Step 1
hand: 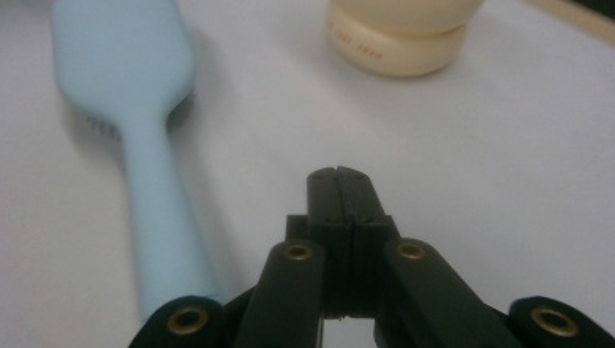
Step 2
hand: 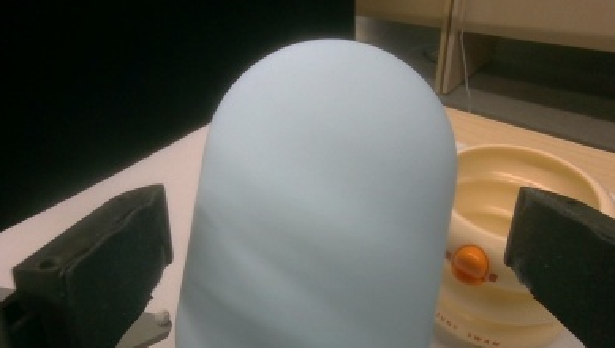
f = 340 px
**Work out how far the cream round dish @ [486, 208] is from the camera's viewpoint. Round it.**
From the viewpoint of this photo, the cream round dish @ [486, 208] is 9 inches away.

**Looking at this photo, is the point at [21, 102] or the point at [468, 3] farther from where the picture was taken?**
In this photo, of the point at [21, 102] and the point at [468, 3], the more distant one is the point at [468, 3].

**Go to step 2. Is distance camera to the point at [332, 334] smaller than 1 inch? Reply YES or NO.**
NO

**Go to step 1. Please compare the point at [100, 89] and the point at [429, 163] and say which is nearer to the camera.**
The nearer to the camera, of the point at [100, 89] and the point at [429, 163], is the point at [100, 89].

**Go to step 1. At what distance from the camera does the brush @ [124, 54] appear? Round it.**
Relative to the camera, the brush @ [124, 54] sits at a depth of 7 inches.

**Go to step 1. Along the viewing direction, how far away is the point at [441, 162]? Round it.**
The picture puts the point at [441, 162] at a depth of 8 inches.

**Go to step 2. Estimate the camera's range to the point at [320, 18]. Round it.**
The camera is separated from the point at [320, 18] by 56 inches.

